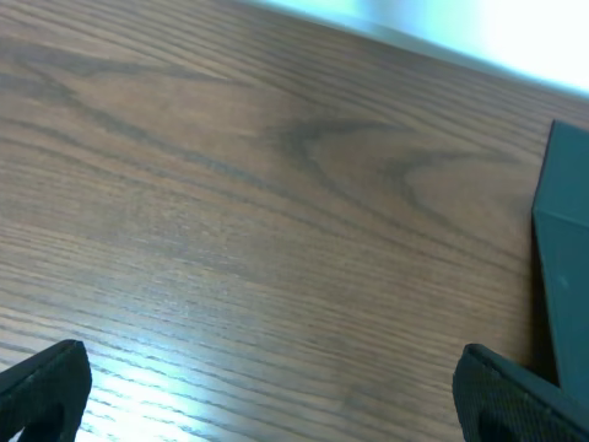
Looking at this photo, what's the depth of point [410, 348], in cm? 31.6
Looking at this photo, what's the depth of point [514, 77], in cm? 34.4
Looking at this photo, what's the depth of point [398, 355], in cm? 31.4
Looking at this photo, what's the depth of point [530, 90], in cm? 34.5
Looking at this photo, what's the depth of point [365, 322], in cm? 31.3
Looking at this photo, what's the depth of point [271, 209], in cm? 30.9
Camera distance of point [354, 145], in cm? 32.1
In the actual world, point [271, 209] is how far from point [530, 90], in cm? 24.1
